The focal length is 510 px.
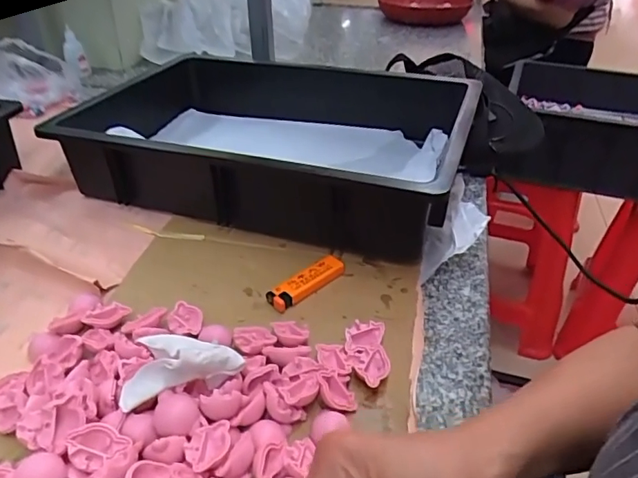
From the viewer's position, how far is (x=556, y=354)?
1.491 m

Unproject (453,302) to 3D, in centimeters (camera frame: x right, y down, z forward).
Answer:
(12.8, 6.0, 48.6)

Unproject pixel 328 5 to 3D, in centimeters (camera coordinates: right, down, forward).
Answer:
(2.8, -70.6, 155.1)

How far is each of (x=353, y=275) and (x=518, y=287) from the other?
55.03 inches

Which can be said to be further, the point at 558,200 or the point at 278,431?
the point at 558,200

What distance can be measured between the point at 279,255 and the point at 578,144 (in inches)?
32.10

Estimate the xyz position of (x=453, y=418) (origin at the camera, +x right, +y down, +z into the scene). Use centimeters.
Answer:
(10.0, 13.3, 38.1)

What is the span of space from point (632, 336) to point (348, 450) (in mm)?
240

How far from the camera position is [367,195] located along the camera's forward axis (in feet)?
1.525

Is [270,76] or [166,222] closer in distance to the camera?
[166,222]

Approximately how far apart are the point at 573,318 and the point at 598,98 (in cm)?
64.8

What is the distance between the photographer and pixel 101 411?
35.1cm

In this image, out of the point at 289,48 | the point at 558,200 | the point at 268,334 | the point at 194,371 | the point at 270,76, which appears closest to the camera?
the point at 194,371

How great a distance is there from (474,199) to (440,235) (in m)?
0.105

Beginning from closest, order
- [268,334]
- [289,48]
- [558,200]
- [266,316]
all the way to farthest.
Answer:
[268,334] → [266,316] → [289,48] → [558,200]

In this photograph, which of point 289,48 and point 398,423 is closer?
point 398,423

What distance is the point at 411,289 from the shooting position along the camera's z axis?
19.49 inches

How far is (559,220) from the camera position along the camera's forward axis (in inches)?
52.84

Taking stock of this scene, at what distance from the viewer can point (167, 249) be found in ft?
1.731

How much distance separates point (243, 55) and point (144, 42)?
19.3 cm

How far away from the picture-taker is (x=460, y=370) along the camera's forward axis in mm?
417

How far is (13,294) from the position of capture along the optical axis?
479 mm

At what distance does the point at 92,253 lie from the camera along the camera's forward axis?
20.44 inches
